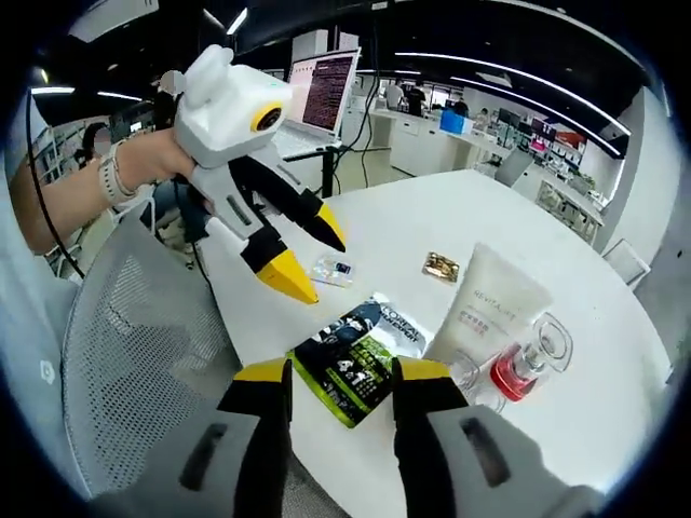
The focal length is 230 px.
How far back from the lens is the tube at pixel column 481, row 308 (m)?
=> 0.119
Range to point column 339, row 147 (m)?
=> 0.490
how far away is point column 246, row 232 from the camera in this shot
Answer in m.
=> 0.136
